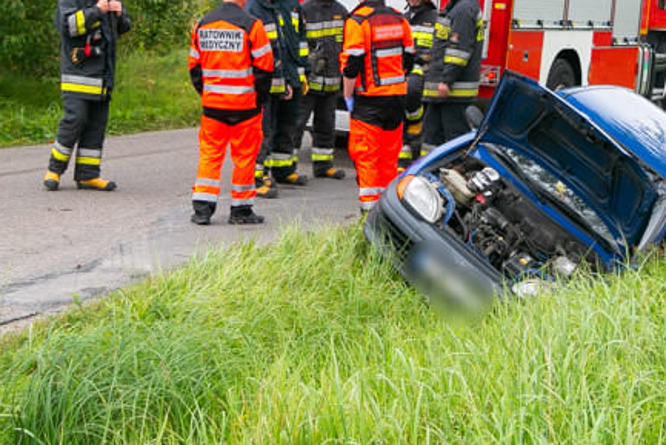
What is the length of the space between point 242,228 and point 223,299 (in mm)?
2501

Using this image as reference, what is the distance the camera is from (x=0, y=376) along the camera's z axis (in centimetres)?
458

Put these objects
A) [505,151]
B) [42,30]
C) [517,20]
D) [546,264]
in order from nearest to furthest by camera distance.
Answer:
[546,264], [505,151], [517,20], [42,30]

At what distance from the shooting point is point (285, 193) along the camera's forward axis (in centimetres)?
979

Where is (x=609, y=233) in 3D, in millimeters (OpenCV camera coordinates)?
(1486, 60, 6026)

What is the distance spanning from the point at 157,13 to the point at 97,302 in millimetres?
9830

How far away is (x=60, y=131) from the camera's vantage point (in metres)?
9.29

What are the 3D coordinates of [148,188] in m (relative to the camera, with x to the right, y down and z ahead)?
(-1.51, -0.28, 9.57)

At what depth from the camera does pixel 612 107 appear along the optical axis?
698 cm

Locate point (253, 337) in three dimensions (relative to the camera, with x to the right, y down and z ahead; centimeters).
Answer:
(-36, 53, 531)

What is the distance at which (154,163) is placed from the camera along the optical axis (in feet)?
35.6

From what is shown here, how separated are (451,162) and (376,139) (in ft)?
6.97

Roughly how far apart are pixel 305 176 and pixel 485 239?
4.66 metres

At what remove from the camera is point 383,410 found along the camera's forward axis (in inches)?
151

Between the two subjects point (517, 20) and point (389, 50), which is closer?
point (389, 50)

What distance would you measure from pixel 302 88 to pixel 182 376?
17.8ft

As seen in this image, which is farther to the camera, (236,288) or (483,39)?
(483,39)

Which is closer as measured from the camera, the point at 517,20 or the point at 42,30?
the point at 517,20

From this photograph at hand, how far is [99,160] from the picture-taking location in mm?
9369

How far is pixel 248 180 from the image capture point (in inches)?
324

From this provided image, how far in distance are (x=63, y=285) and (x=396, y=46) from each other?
3324 mm

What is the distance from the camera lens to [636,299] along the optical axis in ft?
15.8

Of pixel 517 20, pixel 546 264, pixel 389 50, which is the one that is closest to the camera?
pixel 546 264
